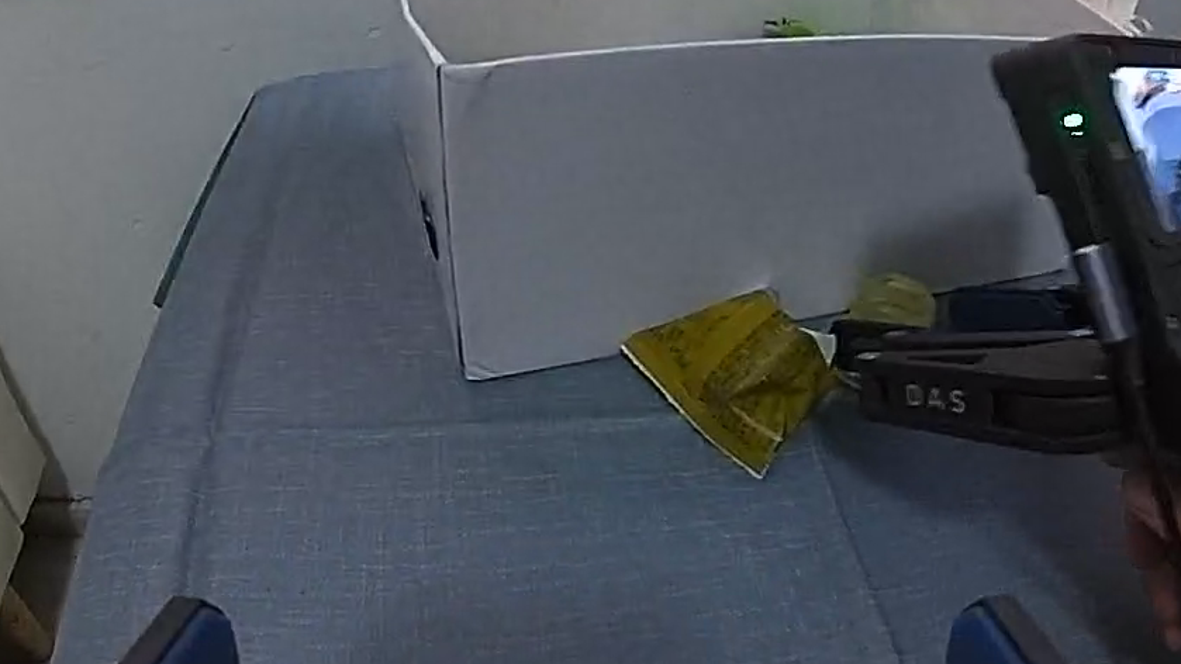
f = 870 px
**In the real world, how wide is the yellow-green snack packet at pixel (742, 373)? Answer in a sentence.**
I'd put it at 5.3 centimetres.

**distance camera the white box
Tell me briefly.**
25.8 centimetres from the camera.

